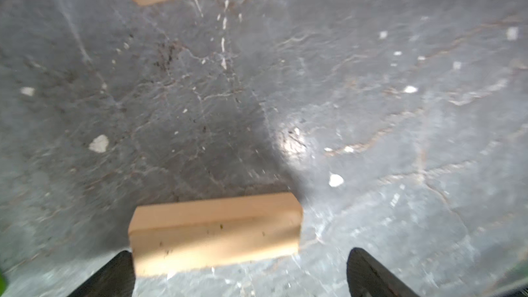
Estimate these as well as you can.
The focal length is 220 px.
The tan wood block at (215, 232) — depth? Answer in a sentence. The tan wood block at (215, 232) appears at a camera distance of 0.094 meters.
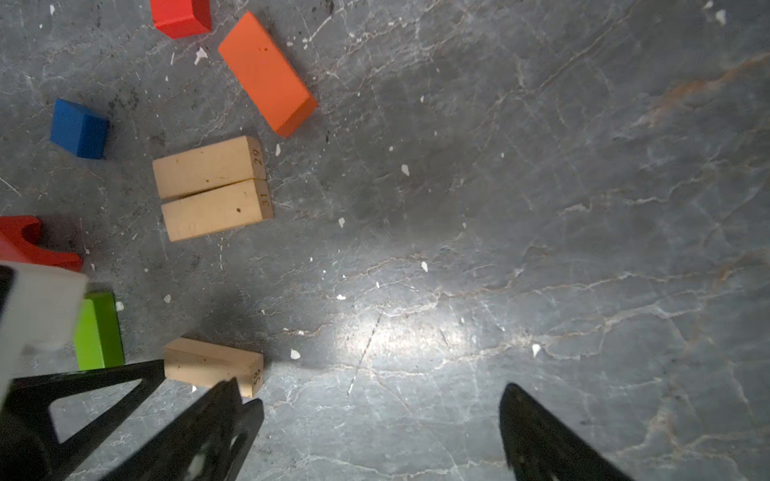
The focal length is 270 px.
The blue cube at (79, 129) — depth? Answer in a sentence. The blue cube at (79, 129) appears at a camera distance of 0.191 meters.
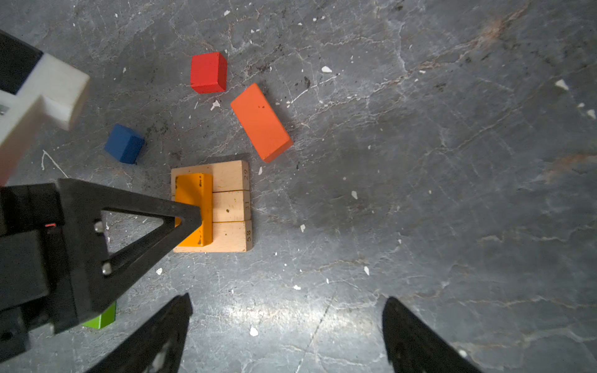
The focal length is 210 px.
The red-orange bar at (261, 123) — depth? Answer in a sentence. The red-orange bar at (261, 123) appears at a camera distance of 0.180 meters.
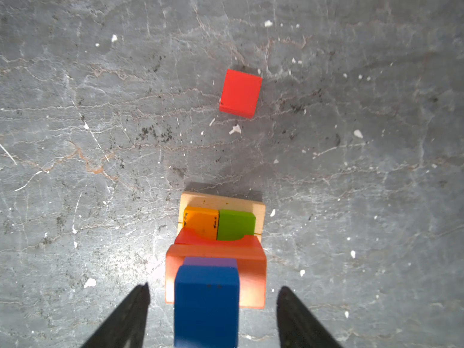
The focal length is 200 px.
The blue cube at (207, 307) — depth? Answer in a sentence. The blue cube at (207, 307) appears at a camera distance of 0.089 meters.
